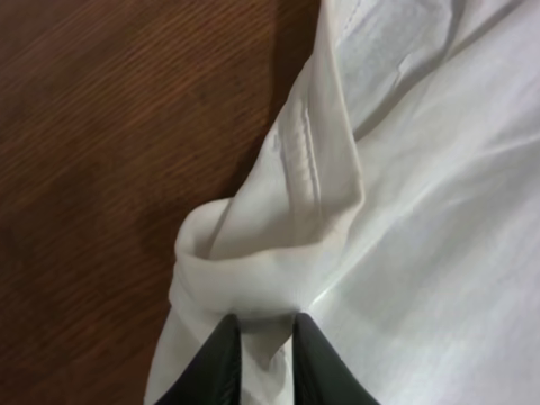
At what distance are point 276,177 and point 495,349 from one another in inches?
3.35

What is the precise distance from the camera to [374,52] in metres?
0.126

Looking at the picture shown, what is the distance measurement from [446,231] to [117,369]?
121 millimetres

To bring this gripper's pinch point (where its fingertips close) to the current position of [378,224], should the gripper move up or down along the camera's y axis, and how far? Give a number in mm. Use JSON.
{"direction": "up", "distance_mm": 27}

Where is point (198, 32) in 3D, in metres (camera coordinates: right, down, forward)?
(-0.028, -0.066, 0.141)

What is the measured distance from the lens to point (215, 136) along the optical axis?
5.25 inches

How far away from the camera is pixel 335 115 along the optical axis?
4.67 inches

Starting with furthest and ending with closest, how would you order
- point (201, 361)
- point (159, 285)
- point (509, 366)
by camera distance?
point (159, 285) > point (509, 366) > point (201, 361)

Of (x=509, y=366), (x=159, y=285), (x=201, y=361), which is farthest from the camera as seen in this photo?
(x=159, y=285)

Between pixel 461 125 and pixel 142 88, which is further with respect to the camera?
pixel 142 88

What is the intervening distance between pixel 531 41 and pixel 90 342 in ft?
0.596

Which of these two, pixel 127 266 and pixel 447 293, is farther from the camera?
pixel 127 266

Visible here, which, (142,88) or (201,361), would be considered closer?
(201,361)

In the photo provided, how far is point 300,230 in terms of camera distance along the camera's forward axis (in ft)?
0.391

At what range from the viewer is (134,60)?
0.145 meters

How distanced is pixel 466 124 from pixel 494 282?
5.0cm

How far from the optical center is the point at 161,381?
0.122 meters

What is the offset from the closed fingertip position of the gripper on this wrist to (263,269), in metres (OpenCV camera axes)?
(-0.001, -0.013, 0.018)

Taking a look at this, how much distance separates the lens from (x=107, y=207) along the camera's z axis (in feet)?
0.454

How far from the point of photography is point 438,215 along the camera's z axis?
4.50 inches

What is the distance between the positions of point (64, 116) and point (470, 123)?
0.151m

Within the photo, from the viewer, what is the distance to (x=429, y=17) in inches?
4.86

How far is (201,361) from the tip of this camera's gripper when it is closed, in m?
0.029

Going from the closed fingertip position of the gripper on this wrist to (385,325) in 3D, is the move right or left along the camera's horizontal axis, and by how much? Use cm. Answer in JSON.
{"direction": "right", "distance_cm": 3.6}

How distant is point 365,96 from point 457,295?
0.231 ft

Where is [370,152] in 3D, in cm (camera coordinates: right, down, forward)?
(3.2, -1.6, 11.7)

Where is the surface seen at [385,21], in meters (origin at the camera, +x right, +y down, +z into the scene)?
(0.040, -0.063, 0.127)
